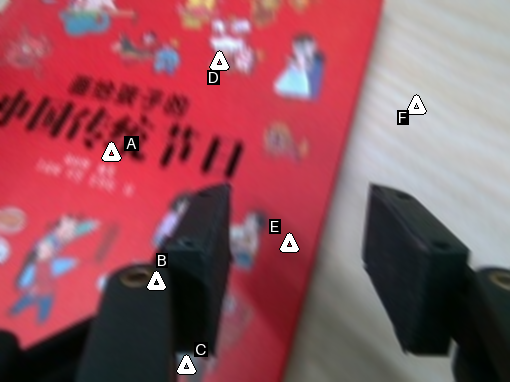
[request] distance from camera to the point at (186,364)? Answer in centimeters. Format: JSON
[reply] {"estimate_cm": 11.2}
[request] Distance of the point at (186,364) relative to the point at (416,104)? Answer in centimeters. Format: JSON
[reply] {"estimate_cm": 12.4}
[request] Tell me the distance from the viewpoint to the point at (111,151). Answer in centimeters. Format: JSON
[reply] {"estimate_cm": 14.6}
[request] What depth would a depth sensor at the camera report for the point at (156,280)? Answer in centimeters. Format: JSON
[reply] {"estimate_cm": 6.6}
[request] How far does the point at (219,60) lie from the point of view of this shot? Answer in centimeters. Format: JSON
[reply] {"estimate_cm": 15.7}
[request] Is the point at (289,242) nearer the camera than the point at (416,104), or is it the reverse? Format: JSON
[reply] {"estimate": "point at (289,242)"}
